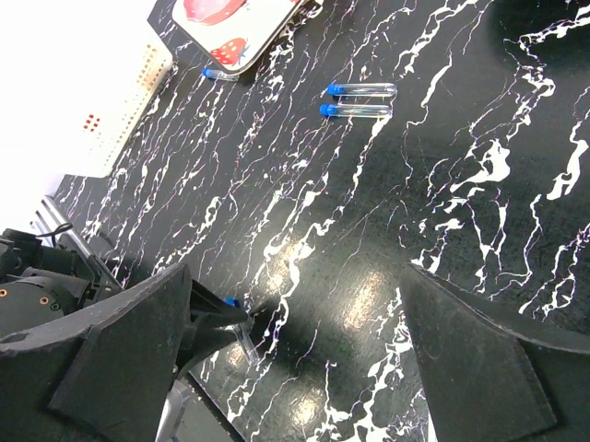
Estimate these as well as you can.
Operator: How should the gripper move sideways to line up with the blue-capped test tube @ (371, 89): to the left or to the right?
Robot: right
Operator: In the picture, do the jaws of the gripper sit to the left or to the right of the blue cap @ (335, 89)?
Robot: left
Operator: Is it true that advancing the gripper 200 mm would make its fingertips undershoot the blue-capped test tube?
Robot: Yes.
